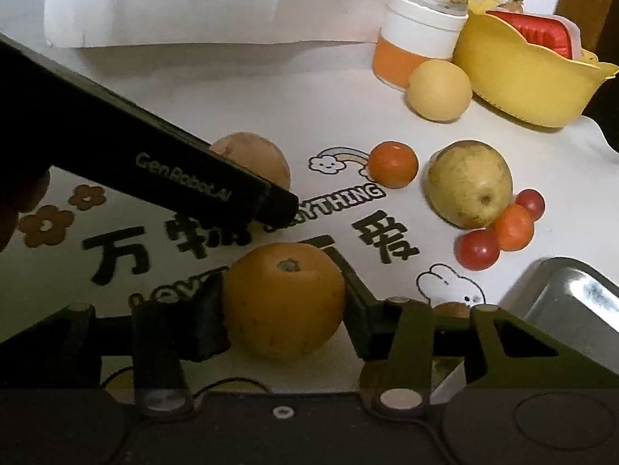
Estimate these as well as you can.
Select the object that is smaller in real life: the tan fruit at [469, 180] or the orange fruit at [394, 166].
orange fruit
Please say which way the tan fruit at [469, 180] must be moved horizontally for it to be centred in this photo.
left
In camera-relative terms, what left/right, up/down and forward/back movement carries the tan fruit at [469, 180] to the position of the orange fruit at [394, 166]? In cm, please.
3.4 to the left; 1.0 up; 3.9 forward
